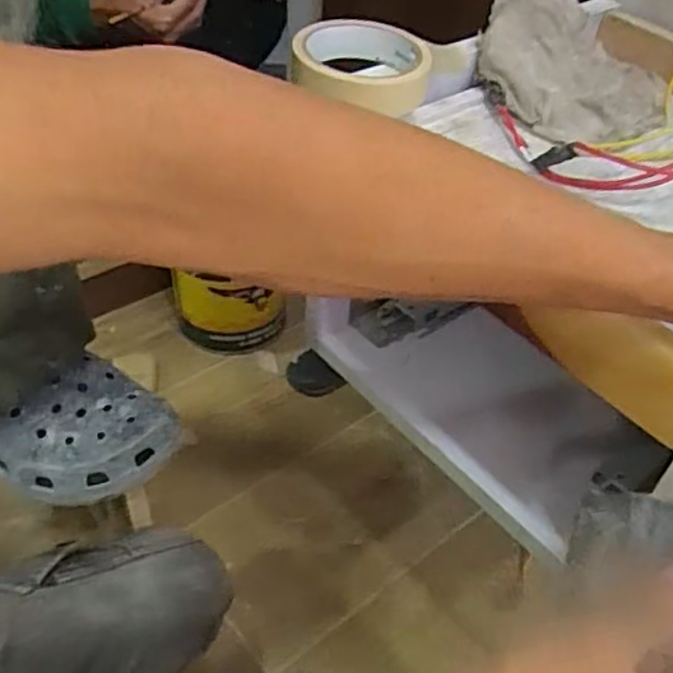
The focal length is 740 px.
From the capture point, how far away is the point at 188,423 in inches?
38.51

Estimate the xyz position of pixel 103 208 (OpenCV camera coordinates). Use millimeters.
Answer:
(-68, -37, 220)

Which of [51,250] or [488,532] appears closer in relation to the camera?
[51,250]

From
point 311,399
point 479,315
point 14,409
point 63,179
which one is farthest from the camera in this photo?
point 311,399

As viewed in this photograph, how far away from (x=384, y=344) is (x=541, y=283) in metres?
0.377

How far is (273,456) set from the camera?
0.950 meters

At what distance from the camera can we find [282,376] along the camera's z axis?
1.039 m

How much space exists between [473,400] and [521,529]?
4.81 inches

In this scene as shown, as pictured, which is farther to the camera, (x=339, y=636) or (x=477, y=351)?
(x=339, y=636)

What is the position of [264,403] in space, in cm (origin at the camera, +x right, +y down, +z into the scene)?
(-9.7, 9.1, 100.7)

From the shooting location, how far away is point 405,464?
0.953 m

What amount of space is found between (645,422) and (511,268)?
0.153m

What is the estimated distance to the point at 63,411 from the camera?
53.3 cm

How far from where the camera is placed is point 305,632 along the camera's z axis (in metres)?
0.787

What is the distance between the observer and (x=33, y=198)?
20.4 cm

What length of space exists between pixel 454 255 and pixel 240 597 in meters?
0.648

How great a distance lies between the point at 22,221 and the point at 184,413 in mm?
808

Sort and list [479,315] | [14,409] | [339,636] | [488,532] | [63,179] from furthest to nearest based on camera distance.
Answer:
[488,532] > [339,636] > [479,315] > [14,409] > [63,179]

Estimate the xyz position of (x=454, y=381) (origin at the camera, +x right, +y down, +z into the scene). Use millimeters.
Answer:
(103, 40, 639)

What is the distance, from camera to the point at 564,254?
28.7cm

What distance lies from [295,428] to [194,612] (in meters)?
0.398

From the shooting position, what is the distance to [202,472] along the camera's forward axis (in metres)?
0.923

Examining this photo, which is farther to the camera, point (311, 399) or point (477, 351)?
point (311, 399)
